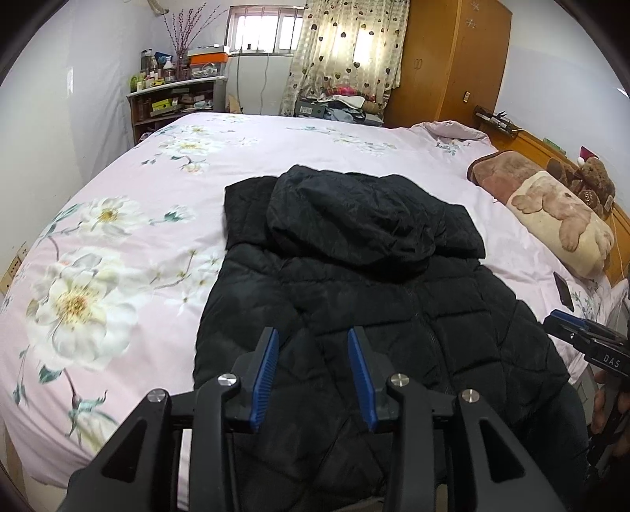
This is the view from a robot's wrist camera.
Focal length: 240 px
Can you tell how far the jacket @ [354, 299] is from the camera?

Approximately 271 mm.

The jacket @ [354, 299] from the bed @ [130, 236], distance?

Approximately 345 mm.

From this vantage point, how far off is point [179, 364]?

Approximately 203 mm.

